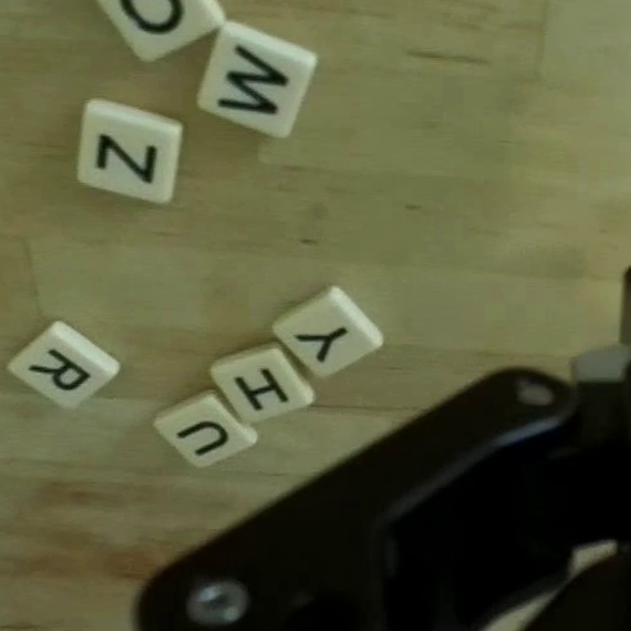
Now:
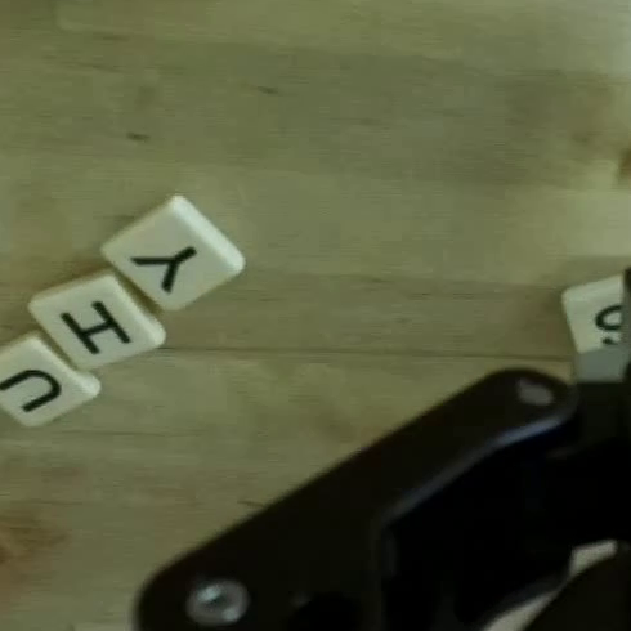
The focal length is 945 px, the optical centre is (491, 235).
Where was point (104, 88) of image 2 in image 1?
[288, 205]
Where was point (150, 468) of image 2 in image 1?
hidden
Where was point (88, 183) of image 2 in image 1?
[267, 276]
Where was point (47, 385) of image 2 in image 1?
[217, 434]
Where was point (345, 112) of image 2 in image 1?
[473, 224]
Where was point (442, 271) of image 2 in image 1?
[542, 348]
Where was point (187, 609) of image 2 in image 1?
on the gripper
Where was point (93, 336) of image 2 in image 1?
[258, 396]
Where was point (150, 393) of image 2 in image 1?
[298, 442]
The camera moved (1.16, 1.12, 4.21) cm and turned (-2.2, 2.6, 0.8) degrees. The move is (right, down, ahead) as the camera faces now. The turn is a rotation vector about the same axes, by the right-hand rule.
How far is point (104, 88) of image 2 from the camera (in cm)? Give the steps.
In image 1: (288, 205)
Lens distortion: small
Corrected for the turn = (288, 205) rotated by (2.2, -2.6, -0.8) degrees = (242, 171)
Parallax in x = 242 - 104 = 138 px
Pixels from centre = 242 - 491 = -249 px
Depth = (focal length * move right - pixels from centre * move ahead) / parallax = (945 * 1.16 - (-249) * 4.21) / 138 = (1096.2 - (-1048.29)) / 138 = 2144.49 / 138 = 15.5 cm
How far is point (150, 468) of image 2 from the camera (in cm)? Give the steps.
In image 1: hidden, so can't triangulate
Depth by eye ~ 21.1 cm
